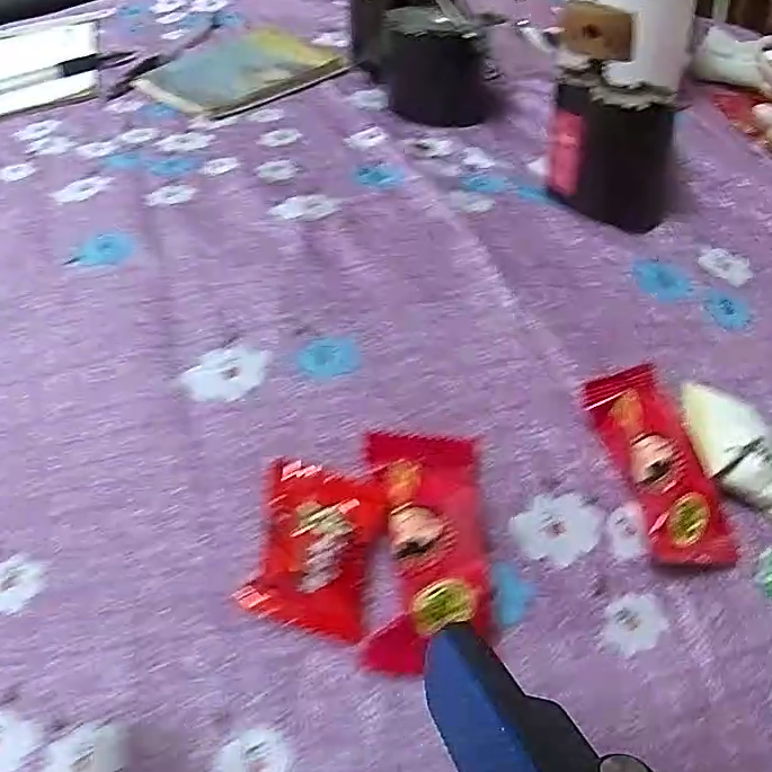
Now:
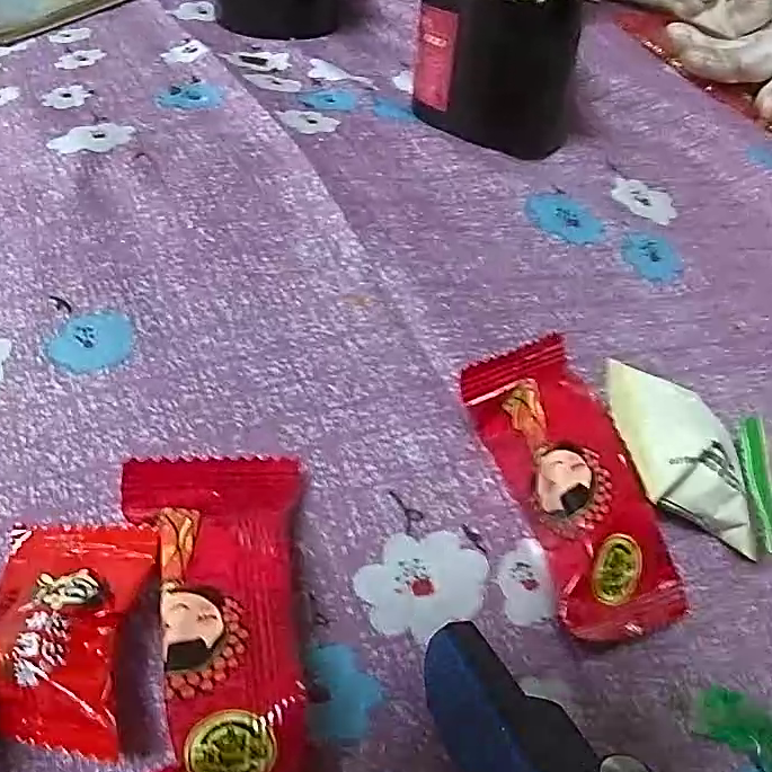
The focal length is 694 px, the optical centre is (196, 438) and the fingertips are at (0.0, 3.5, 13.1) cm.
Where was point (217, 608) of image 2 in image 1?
[436, 518]
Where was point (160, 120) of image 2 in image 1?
[358, 194]
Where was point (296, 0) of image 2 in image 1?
[452, 94]
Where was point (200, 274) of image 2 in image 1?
[402, 313]
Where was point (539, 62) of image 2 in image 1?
[644, 153]
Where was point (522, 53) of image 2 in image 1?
[631, 147]
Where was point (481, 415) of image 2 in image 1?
[597, 417]
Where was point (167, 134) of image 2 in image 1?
[365, 207]
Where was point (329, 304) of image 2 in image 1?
[494, 339]
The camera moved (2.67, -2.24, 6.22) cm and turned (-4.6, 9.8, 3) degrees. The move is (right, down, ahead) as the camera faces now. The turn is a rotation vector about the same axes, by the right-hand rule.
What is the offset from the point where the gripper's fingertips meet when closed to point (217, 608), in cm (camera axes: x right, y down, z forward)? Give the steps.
Same point in image 1: (436, 518)
Lens distortion: small
Corrected for the turn = (436, 518) rotated by (4.6, -9.8, -3) degrees = (311, 451)
Shift in y = 451 - 608 = -157 px
Pixels from centre = 451 - 438 = 13 px
Depth = (focal length * move down - pixels from centre * move ahead) / shift = (694 * (-2.24) - 13 * 6.22) / (-157) = (-1554.56 - 80.86) / (-157) = -1635.42 / (-157) = 10.4 cm
Right of the camera = (x - centre x) * depth / focal length = (217 - 196) * 10.4 / 694 = 0.3 cm
Down from the camera = (y - centre y) * depth / focal length = (608 - 438) * 10.4 / 694 = 2.5 cm
Offset = (right, down, depth) - fingertips = (0.3, 2.5, 10.4) - (0.0, 3.5, 13.1) = (0.3, -1.0, -2.7) cm
Between the fingers? maybe
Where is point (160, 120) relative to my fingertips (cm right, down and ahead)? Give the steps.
Same point in image 1: (358, 194)
Lens distortion: too large to triangulate
Depth ≈ 21.1 cm
Right of the camera ≈ -1.2 cm
Down from the camera ≈ -10.5 cm
Offset = (right, down, depth) - fingertips = (-1.2, -10.5, 21.1) - (0.0, 3.5, 13.1) = (-1.2, -14.0, 8.0) cm
Between the fingers? no
